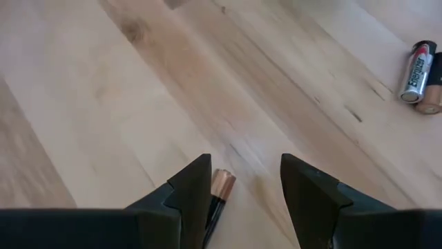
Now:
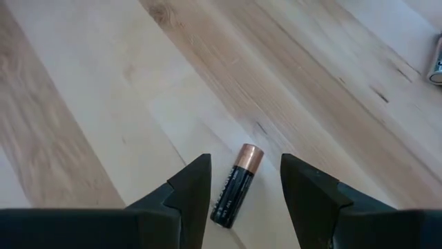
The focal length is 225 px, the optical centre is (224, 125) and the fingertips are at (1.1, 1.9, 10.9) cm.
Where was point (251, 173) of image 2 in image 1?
[223, 200]
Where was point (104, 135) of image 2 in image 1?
[72, 162]
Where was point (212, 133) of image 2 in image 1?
[184, 157]
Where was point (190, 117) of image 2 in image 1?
[162, 140]
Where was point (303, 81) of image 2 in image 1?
[278, 102]
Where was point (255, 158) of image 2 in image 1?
[227, 184]
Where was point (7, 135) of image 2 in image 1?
out of view
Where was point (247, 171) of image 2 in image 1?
[219, 198]
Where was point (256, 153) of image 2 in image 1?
[228, 179]
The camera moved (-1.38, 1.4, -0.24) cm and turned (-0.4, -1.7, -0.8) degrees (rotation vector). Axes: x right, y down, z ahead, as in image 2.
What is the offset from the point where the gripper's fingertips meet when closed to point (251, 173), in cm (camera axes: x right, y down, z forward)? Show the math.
Same point in image 1: (223, 200)
Lens distortion: small
Without the rotation = (223, 200) rotated by (0.4, 1.7, 0.8) degrees = (229, 198)
Shift in y = 198 - 173 = 25 px
Pixels from centre = 198 - 125 = 73 px
Depth = (focal length * move down - pixels from centre * move ahead) / shift = (225 * 1.4 - 73 * (-0.24)) / 25 = (315 - (-17.52)) / 25 = 332.52 / 25 = 13.3 cm
Right of the camera = (x - centre x) * depth / focal length = (251 - 224) * 13.3 / 225 = 1.6 cm
Down from the camera = (y - centre y) * depth / focal length = (173 - 125) * 13.3 / 225 = 2.8 cm
From the fingertips = (right, down, depth) - fingertips = (1.6, 2.8, 13.3) - (1.1, 1.9, 10.9) = (0.5, 0.9, 2.4) cm
Would the fingertips close on that exact spot? no
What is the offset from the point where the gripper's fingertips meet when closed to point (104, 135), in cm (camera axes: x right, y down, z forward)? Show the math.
Same point in image 1: (72, 162)
Lens distortion: small
Without the rotation = (72, 162) rotated by (0.4, 1.7, 0.8) degrees = (81, 158)
Shift in x = 81 - 104 = -23 px
Pixels from centre = 81 - 224 = -143 px
Depth = (focal length * move right - pixels from centre * move ahead) / shift = (225 * (-1.38) - (-143) * (-0.24)) / (-23) = (-310.5 - 34.32) / (-23) = -344.82 / (-23) = 15.0 cm
Right of the camera = (x - centre x) * depth / focal length = (104 - 224) * 15.0 / 225 = -8.0 cm
Down from the camera = (y - centre y) * depth / focal length = (135 - 125) * 15.0 / 225 = 0.7 cm
From the fingertips = (right, down, depth) - fingertips = (-8.0, 0.7, 15.0) - (1.1, 1.9, 10.9) = (-9.1, -1.2, 4.1) cm
Would the fingertips close on that exact spot? no
